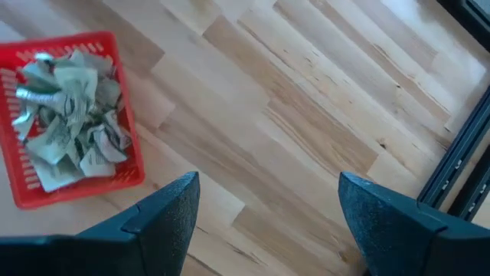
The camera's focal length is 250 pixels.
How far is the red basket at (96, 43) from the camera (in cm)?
23.6
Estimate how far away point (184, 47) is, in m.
0.309
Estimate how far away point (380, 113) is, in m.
0.356
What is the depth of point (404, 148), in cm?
36.3
